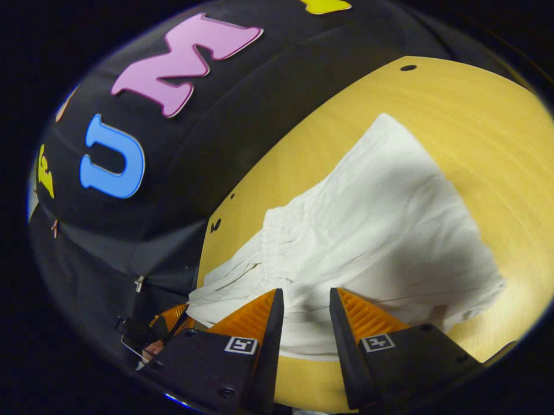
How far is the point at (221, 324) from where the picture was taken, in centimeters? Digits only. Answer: 8.8
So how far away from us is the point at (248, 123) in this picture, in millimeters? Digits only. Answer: 539
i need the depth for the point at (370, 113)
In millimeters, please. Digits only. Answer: 314
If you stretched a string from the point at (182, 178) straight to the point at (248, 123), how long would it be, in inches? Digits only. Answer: 13.3
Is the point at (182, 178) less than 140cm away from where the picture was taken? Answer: Yes.
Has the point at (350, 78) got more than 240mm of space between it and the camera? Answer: Yes.
